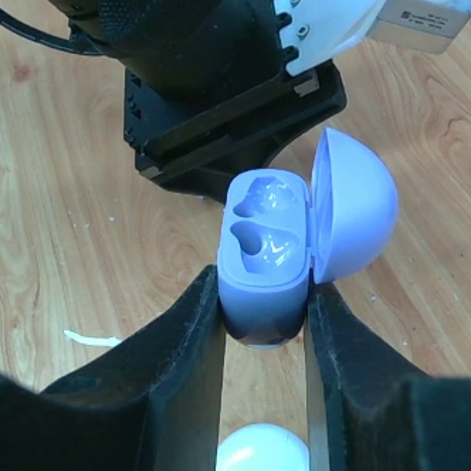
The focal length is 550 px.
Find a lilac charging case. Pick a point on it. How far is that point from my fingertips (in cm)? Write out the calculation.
Where the fingertips would meet: at (266, 282), depth: about 14.9 cm
Lilac charging case: at (287, 233), depth: about 12.6 cm
Forward = object depth - fingertip depth = 12.6 - 14.9 = -2.3 cm
Right of the fingertips: about 0.6 cm
Down from the fingertips: about -1.4 cm
Straight-line distance = sqrt(forward^2 + right^2 + down^2) = sqrt((-2.3)^2 + 0.6^2 + (-1.4)^2) = 2.8 cm
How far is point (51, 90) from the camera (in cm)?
37.8
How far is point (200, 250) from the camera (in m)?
0.32
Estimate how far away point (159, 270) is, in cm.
31.0
